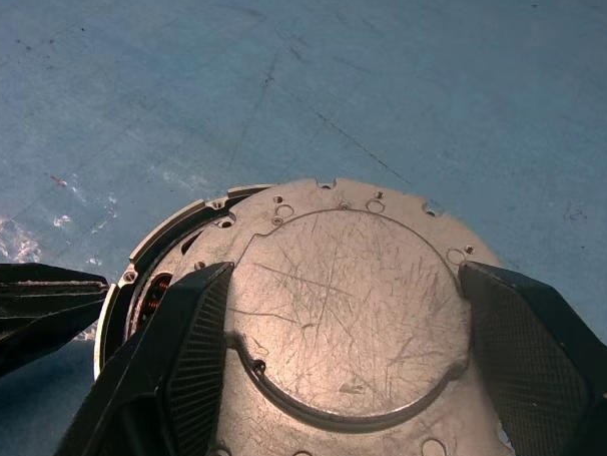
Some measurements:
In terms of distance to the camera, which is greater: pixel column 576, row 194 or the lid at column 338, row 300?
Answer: pixel column 576, row 194
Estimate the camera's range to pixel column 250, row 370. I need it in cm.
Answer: roughly 8.8 cm
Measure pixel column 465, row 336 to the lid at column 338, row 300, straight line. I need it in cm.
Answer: roughly 3.1 cm
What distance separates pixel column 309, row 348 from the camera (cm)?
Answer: roughly 9.0 cm
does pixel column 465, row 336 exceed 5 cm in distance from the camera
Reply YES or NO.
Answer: YES
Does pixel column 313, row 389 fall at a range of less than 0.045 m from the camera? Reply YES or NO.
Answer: NO
